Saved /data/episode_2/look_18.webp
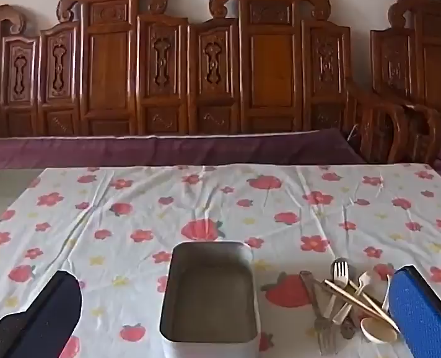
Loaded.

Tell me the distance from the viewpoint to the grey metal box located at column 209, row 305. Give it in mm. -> It's roughly 537 millimeters from the lens.
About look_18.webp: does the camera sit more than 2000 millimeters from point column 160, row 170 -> no
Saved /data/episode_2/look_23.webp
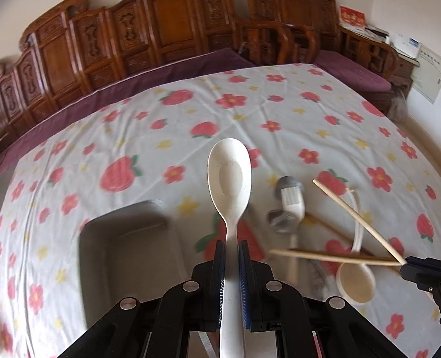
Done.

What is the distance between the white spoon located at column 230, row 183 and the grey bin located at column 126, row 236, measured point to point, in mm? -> It comes to 177 millimeters.
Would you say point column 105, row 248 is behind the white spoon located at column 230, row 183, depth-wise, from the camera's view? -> yes
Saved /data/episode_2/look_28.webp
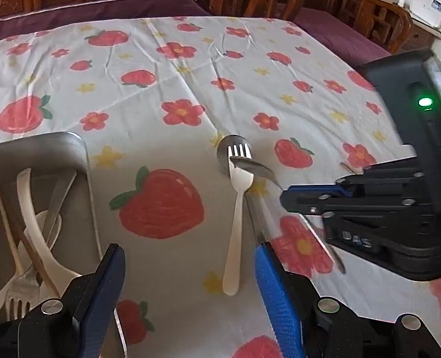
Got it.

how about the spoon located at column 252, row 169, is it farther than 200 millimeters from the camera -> yes
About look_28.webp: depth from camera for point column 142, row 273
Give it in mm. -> Close to 220 millimeters.
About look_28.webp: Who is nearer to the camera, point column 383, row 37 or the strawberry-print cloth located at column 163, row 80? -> It's the strawberry-print cloth located at column 163, row 80.
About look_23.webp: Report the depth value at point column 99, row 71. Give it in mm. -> About 890 millimeters.
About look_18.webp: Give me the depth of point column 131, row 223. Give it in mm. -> Depth: 744 millimeters.
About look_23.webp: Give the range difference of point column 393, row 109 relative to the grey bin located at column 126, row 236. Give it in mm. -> That's about 885 millimeters.
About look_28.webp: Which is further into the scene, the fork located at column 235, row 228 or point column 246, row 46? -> Looks like point column 246, row 46.
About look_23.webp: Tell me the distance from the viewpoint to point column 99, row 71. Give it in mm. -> Somewhere near 887 millimeters.
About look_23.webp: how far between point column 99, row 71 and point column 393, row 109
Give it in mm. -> Just about 2080 millimeters.
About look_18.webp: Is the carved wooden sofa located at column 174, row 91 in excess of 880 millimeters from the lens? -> yes
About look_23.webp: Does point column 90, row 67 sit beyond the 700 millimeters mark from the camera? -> yes
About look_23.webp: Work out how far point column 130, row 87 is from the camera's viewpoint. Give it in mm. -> 828 millimeters from the camera.
